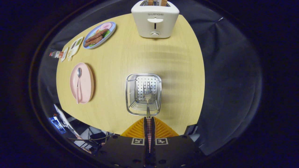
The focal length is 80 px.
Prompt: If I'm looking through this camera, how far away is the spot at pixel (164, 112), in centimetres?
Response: Its depth is about 27.1 cm.

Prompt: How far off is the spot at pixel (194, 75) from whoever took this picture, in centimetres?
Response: Looks like 25.9 cm.

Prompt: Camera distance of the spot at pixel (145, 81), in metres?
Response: Its depth is about 0.247 m.

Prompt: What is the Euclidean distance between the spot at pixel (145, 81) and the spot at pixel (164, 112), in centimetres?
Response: About 15.3 cm, straight-line.

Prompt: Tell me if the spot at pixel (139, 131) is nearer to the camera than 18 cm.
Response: yes

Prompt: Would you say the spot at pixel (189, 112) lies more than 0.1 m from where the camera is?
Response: yes

